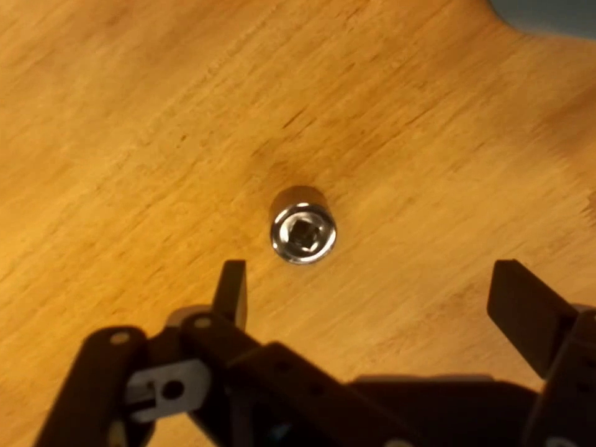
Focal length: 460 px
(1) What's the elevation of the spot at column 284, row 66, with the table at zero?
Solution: Its height is 0 millimeters.
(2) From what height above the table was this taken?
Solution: The camera is at 193 millimeters.
